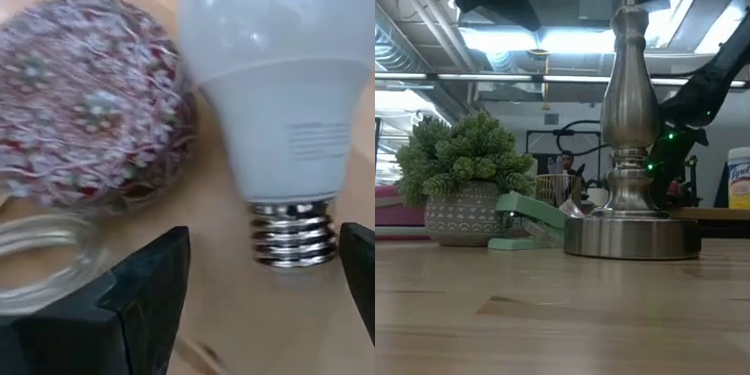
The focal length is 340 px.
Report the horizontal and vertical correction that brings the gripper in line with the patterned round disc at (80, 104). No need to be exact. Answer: To aim the arm at the patterned round disc at (80, 104), jog it 0.05 m left and 0.05 m up.
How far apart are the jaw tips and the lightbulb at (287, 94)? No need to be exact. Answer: Measured at the fingertips, my distance to the lightbulb at (287, 94) is 0.05 m.
